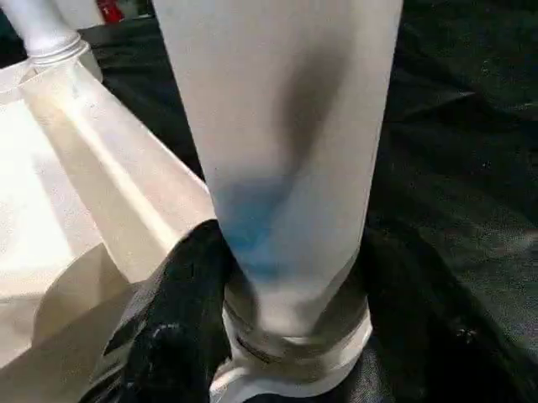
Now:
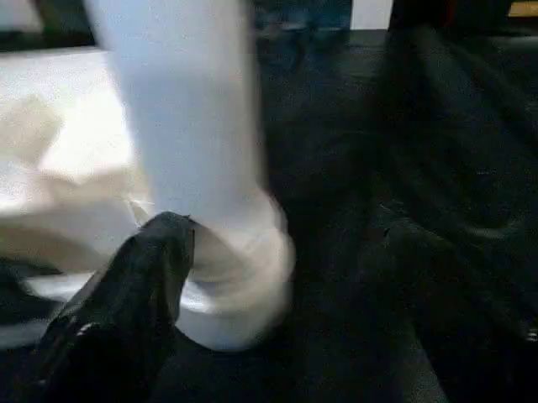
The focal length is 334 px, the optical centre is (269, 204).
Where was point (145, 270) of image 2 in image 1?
on the gripper
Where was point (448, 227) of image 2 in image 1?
[496, 253]
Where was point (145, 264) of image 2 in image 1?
on the gripper
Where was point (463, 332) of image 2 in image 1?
on the gripper
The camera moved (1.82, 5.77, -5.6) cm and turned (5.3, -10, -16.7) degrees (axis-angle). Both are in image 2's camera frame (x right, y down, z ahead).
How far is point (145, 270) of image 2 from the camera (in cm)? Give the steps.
In image 1: it moves with the camera, so can't triangulate
Estimated depth ≈ 7.2 cm
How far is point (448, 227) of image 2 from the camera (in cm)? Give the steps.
In image 1: (496, 253)
Lens distortion: small
Without the rotation = (496, 253) rotated by (-5.3, 10, 16.7) degrees = (567, 379)
Parallax in y = 379 - 227 = 152 px
Pixels from centre = 379 - 204 = 175 px
Depth = (focal length * move down - pixels from centre * move ahead) / parallax = (334 * 5.77 - 175 * (-5.6)) / 152 = (1927.18 - (-980)) / 152 = 2907.18 / 152 = 19.1 cm
